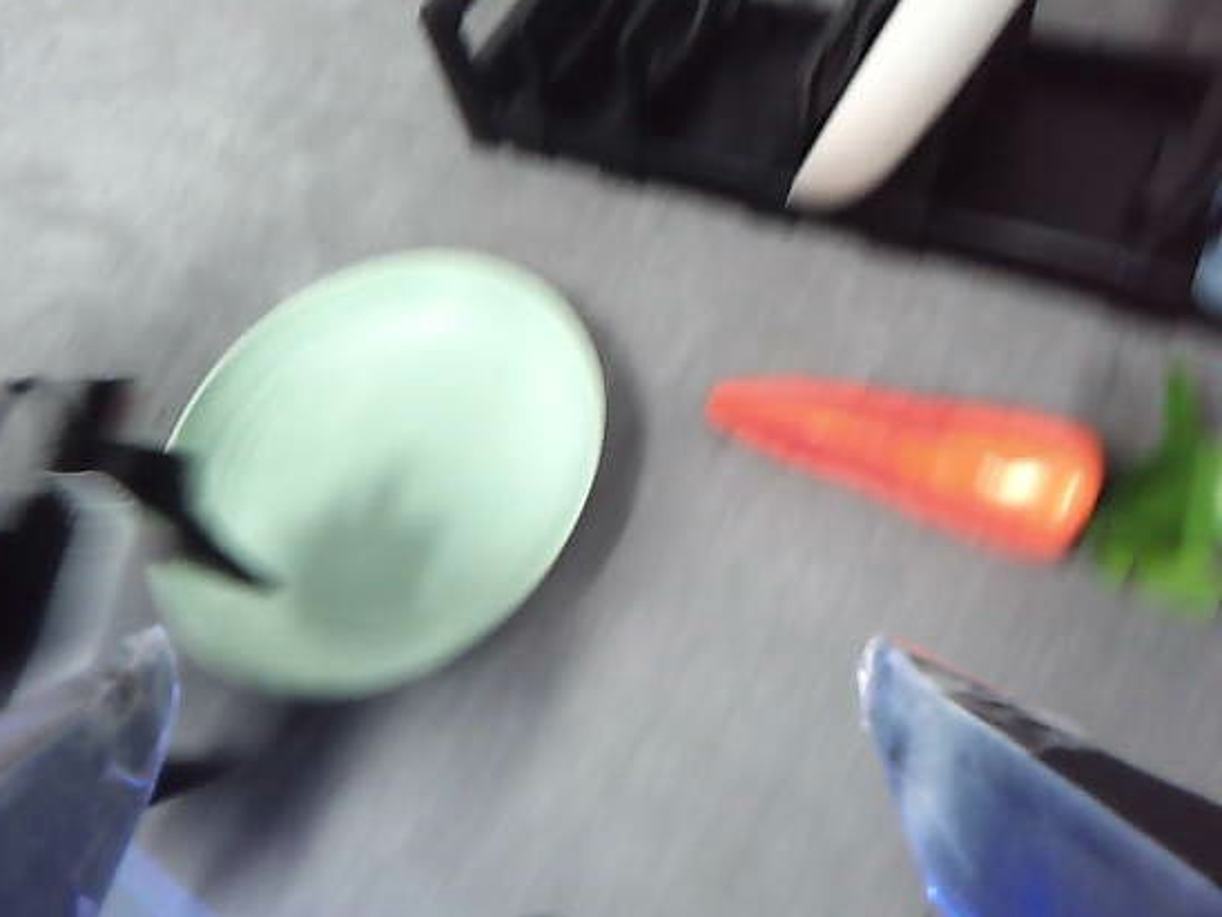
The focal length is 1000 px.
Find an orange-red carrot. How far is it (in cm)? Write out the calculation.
Pixel: (1002, 476)
Edge pixels: (707, 404), (1097, 501)
Size in the image = sqrt((1097 - 707)**2 + (501 - 404)**2) = 402 px
Actual size ~ 14.2 cm
Distance from the camera = focal length * actual size / size in the image = 1000 * 14.2 / 402 = 35.3 cm
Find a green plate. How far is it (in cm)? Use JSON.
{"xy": [391, 442], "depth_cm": 44.4}
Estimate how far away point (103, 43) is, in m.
0.666
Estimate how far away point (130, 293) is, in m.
0.538
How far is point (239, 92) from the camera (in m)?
0.598
